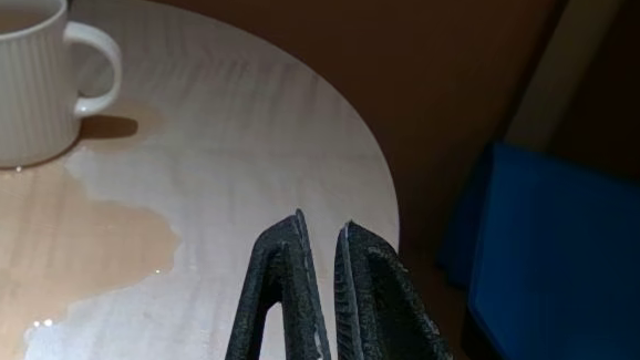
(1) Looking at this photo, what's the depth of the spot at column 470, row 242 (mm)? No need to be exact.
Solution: About 775 millimeters.
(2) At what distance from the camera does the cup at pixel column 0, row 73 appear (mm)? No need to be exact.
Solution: 424 millimeters from the camera.
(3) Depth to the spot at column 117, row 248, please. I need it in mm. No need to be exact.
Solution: Somewhere near 411 millimeters.
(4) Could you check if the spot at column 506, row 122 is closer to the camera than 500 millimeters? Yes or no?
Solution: No
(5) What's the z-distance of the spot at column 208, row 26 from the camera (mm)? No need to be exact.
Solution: It's 649 millimeters away.
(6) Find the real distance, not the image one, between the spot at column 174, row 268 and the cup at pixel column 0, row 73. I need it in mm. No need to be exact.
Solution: Close to 159 millimeters.
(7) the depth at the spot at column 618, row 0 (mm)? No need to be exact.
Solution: The spot at column 618, row 0 sits about 720 millimeters away.
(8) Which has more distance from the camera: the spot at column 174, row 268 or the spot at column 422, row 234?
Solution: The spot at column 422, row 234 is more distant.
